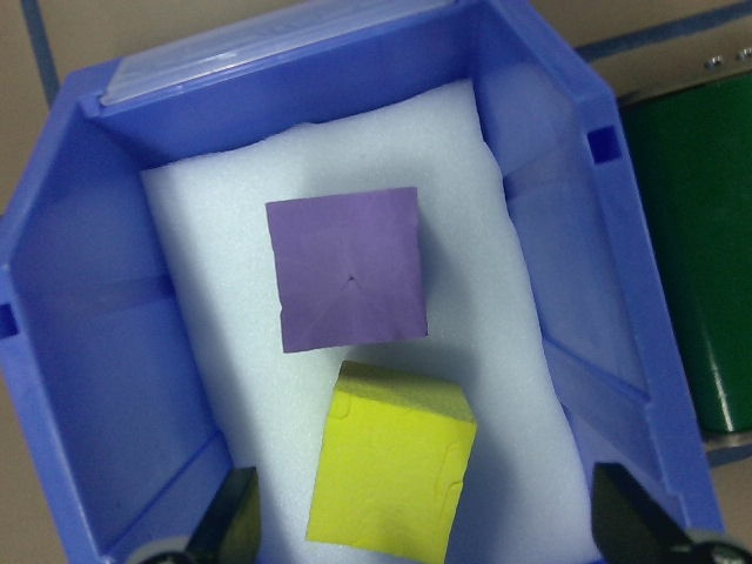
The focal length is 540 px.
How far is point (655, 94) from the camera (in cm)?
22.5
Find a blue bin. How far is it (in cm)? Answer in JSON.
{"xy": [71, 354], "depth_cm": 18.6}
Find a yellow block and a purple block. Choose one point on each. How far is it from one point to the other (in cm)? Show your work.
Yellow block: pixel (395, 471), depth ≈ 21.3 cm
Purple block: pixel (344, 267), depth ≈ 20.8 cm
Offset in the image plane ≈ 8.2 cm
Depth offset = 21.3 - 20.8 = 0.5 cm
Distance = sqrt(offset in the image plane^2 + depth offset^2) = sqrt(8.2^2 + 0.5^2) = 8.2 cm
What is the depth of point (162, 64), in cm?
24.2
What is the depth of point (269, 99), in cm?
24.8
